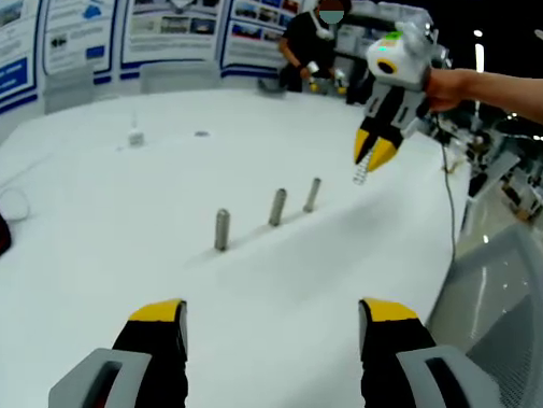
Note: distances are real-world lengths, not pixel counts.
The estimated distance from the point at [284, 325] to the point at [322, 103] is 128 cm.
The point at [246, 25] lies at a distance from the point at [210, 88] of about 148 cm.
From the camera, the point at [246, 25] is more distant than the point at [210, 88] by 78 cm.
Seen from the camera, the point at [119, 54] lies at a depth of 131 cm.
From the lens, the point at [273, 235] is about 31 cm away.
